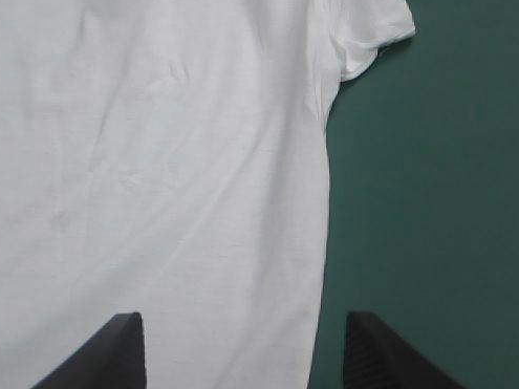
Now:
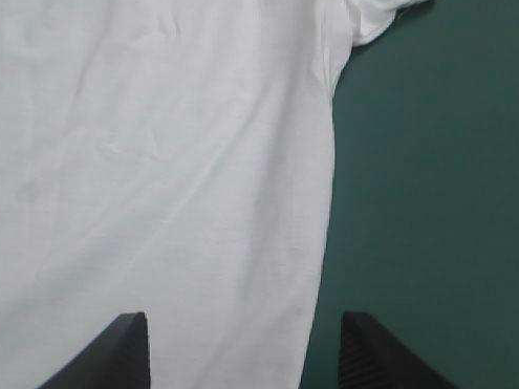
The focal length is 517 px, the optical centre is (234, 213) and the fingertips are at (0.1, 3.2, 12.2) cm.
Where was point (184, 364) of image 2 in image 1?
[204, 366]
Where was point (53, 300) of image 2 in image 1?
[86, 316]
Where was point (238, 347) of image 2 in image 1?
[252, 349]
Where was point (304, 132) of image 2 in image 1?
[302, 157]
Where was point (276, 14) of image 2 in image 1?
[272, 56]
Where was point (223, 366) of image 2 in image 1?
[240, 367]
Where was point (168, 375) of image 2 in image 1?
[191, 377]
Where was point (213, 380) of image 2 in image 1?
[231, 379]
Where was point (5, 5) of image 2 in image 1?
[33, 58]
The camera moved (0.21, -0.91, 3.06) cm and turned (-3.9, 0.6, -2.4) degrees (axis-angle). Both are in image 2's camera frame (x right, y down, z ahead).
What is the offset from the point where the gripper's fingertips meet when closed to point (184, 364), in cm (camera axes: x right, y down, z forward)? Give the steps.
Match in image 1: (204, 366)
Lens distortion: small
With the camera's turn undone = (204, 366) rotated by (3.9, -0.6, 2.4) degrees = (194, 327)
Parallax in y = 327 − 364 = -37 px
Pixels from centre = 327 − 213 = 114 px
Depth = (focal length × move down − pixels from centre × move ahead) / parallax = (517 × (-0.91) − 114 × 3.06) / (-37) = (-470.47 − 348.84) / (-37) = -819.31 / (-37) = 22.1 cm
Right of the camera = (x − centre x) × depth / focal length = (184 − 234) × 22.1 / 517 = -2.1 cm
Down from the camera = (y − centre y) × depth / focal length = (364 − 213) × 22.1 / 517 = 6.5 cm
From the fingertips = (right, down, depth) − fingertips = (-2.1, 6.5, 22.1) − (0.1, 3.2, 12.2) = (-2.2, 3.3, 9.9) cm
Between the fingers? no
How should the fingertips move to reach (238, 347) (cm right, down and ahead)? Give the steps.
Match in image 1: (252, 349)
Lens distortion: small
With the camera's turn undone = (252, 349) rotated by (3.9, -0.6, 2.4) degrees = (241, 312)
Parallax in y = 312 − 347 = -35 px
Pixels from centre = 312 − 213 = 99 px
Depth = (focal length × move down − pixels from centre × move ahead) / parallax = (517 × (-0.91) − 99 × 3.06) / (-35) = (-470.47 − 302.94) / (-35) = -773.41 / (-35) = 22.1 cm
Right of the camera = (x − centre x) × depth / focal length = (238 − 234) × 22.1 / 517 = 0.2 cm
Down from the camera = (y − centre y) × depth / focal length = (347 − 213) × 22.1 / 517 = 5.7 cm
From the fingertips = (right, down, depth) − fingertips = (0.2, 5.7, 22.1) − (0.1, 3.2, 12.2) = (0.1, 2.5, 9.9) cm
Between the fingers? no
